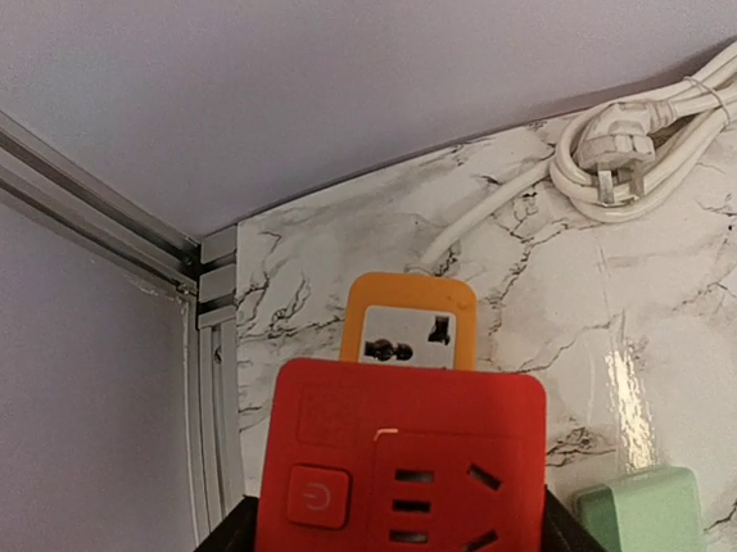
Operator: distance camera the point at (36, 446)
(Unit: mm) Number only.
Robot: 172
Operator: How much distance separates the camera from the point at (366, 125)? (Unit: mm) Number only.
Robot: 224
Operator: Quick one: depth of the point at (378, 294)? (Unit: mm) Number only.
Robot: 107
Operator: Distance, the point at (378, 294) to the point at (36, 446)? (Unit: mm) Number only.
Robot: 208
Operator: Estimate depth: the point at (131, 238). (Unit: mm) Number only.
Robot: 252
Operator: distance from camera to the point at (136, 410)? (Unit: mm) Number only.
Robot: 248
